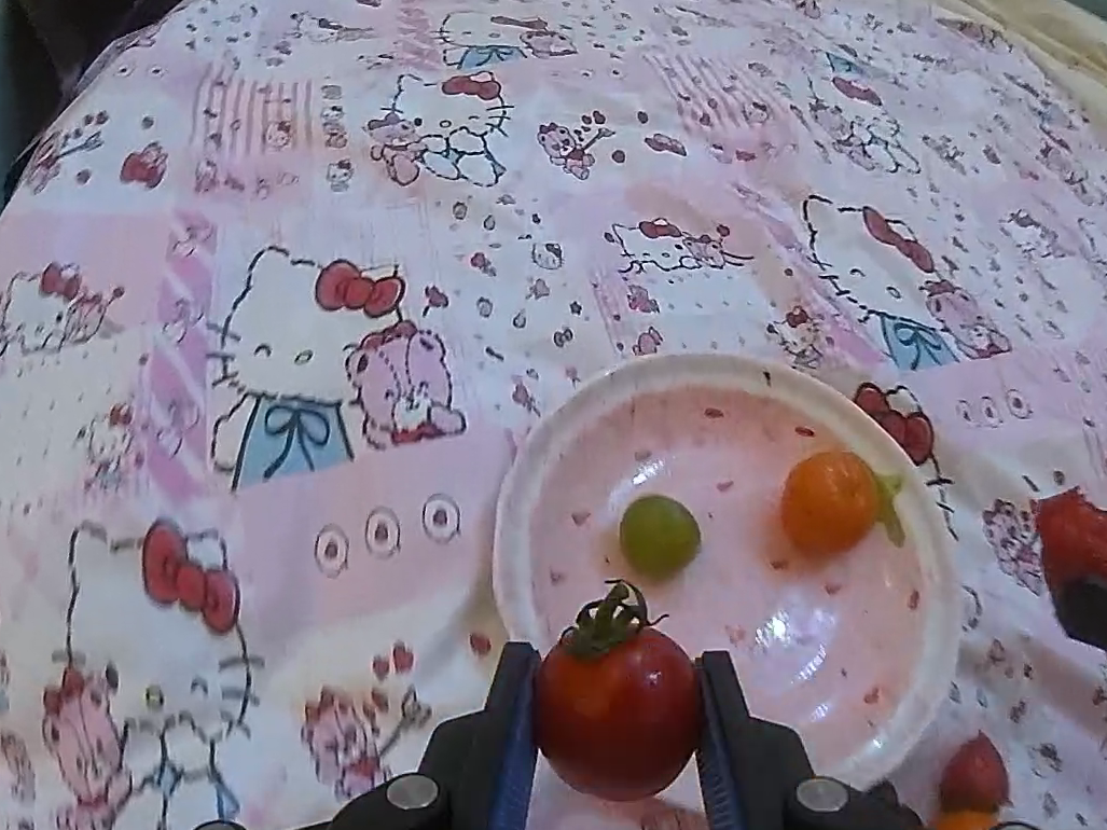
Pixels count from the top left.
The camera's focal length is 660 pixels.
> Copying the photo's arrangement of the orange fruit at 828,501 and the red tomato at 618,714 onto a shelf, which side would the orange fruit at 828,501 occupy, left or right?
a) left
b) right
b
> If this image were split down the middle into two tiles, which tile would lack the part of the pink Hello Kitty cloth at 285,346, left or right?
a) right
b) left
a
> Should I advise someone starting from the orange fruit at 828,501 to search to the left in the image for the green grape at 659,536?
a) yes
b) no
a
> To centre the pink plate at 921,659 in view, should the wrist camera pan left or right?
a) right
b) left
a
